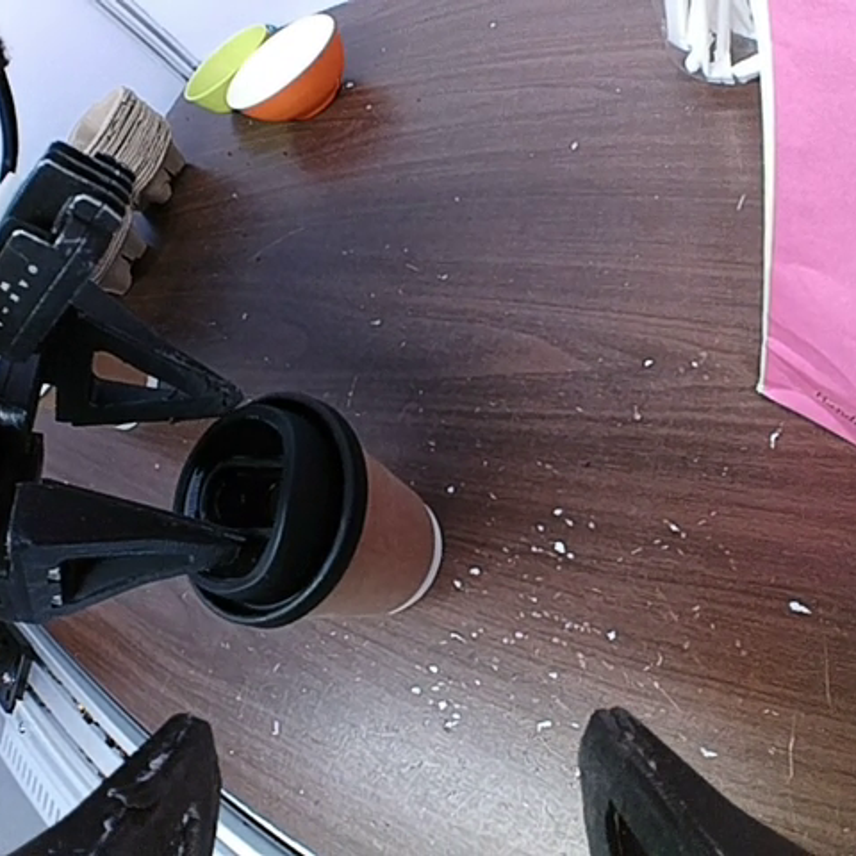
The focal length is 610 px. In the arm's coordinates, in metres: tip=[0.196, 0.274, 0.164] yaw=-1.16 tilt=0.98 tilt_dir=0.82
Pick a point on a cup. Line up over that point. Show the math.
Cup: at (282, 473)
Where the gripper would land: (602, 707)
Gap right in the image ≈ -0.077 m
Gap up in the image ≈ 0.086 m
Image right, in the arm's axes = (cos(yaw), sin(yaw)) = (cos(-1.16), sin(-1.16)) = (0.399, -0.917)
Image up, in the arm's axes = (-sin(yaw), cos(yaw)) = (0.917, 0.399)
Move = gap right * image right + gap up * image up = -0.077 * (0.399, -0.917) + 0.086 * (0.917, 0.399) = (0.048, 0.105) m
New position = tip + move = (0.196, 0.274) + (0.048, 0.105) = (0.244, 0.379) m
Length of the move = sqrt(0.048^2 + 0.105^2) = 0.115 m
Lined up to begin with (within 0.02 m)? 0.115 >= 0.02, so no
